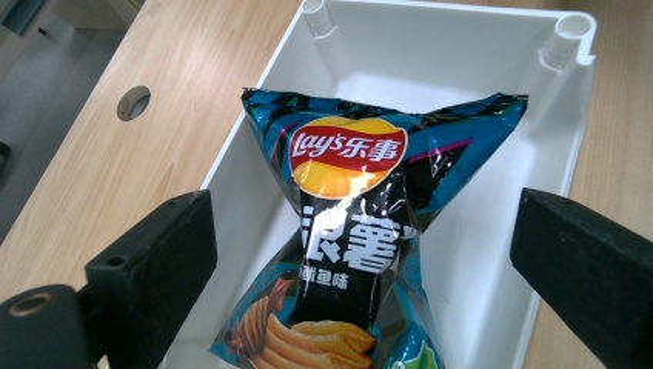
Operator: camera to pixel column 264, row 86 distance pls
I need it in centimetres.
Robot: 24.1
Operator: Looking at this photo, would you say the white bin located at column 468, row 69 is nearer to the camera than pixel column 156, row 160? Return a boolean.
Robot: True
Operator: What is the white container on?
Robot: The white container is on a light wood surface.
Operator: Are the camera and pixel column 502, row 259 less than 9 cm apart? Return a boolean.
Robot: False
Operator: how much deeper in the frame is pixel column 587, row 159 than pixel column 565, row 288
I need it in centimetres.
Robot: 14.9
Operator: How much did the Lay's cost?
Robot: I can't tell its price from the photo.
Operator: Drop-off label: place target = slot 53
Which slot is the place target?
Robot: Slot 53
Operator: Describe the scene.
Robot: A blue and black Lay's snack package with Chinese text stands out against a white plastic container on a light wood surface. Two dark gripper fingers reach in from the left and right edges. There is a round hole in the wood surface at the left, with a grey floor beyond it.
